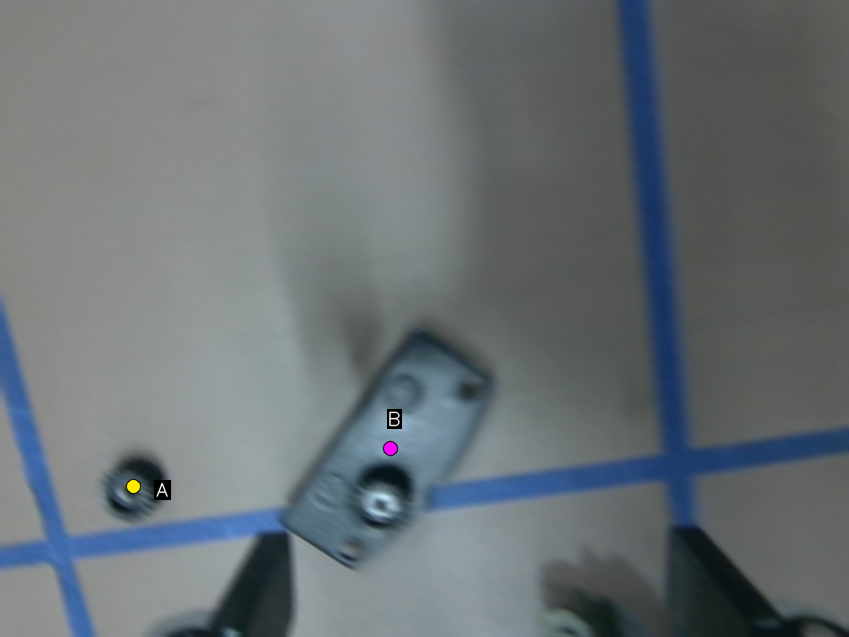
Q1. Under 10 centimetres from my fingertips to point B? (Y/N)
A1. Y

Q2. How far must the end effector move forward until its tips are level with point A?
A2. 9 centimetres

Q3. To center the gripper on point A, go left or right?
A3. left

